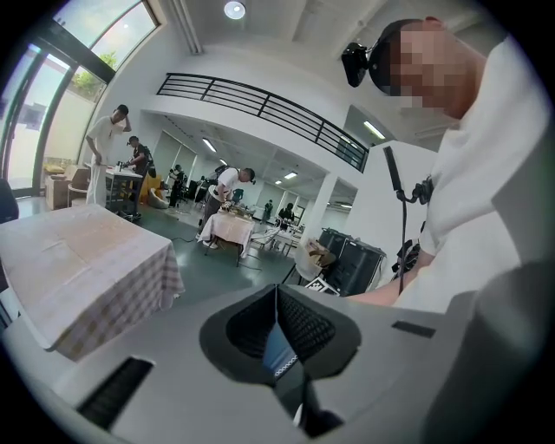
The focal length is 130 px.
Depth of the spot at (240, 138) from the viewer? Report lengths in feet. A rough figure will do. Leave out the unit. 11
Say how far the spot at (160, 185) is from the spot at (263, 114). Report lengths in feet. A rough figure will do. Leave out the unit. 16
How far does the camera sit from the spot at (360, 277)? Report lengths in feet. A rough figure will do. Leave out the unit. 6
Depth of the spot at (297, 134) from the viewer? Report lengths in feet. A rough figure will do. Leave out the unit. 9
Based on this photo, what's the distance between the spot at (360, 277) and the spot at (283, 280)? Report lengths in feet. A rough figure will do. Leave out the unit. 4
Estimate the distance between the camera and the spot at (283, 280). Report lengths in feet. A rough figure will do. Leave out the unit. 6
